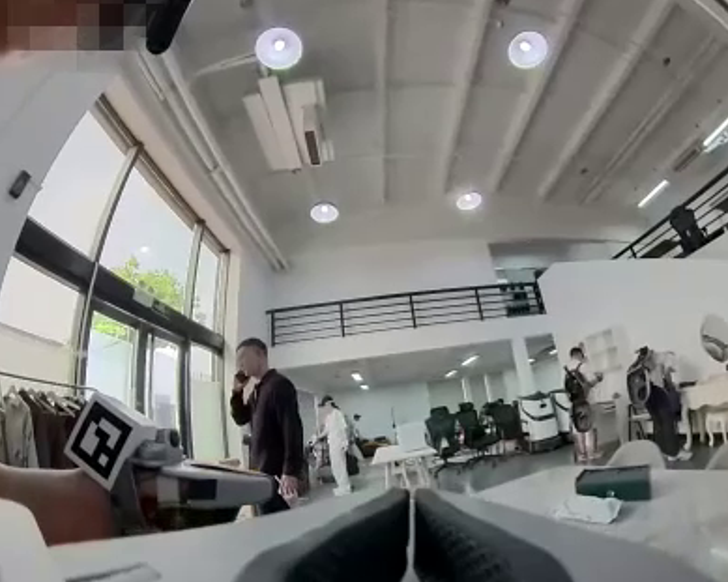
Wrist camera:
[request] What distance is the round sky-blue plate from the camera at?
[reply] I don't see any round sky-blue plate in this image.
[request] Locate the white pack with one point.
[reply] (586, 511)
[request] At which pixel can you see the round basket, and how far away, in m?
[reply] I can't see the round basket here.
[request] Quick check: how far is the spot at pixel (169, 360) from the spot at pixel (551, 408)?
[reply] I'd say 6.35m.
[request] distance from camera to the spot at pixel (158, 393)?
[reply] Estimated at 3.08m.
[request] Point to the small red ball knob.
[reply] I can't see the small red ball knob here.
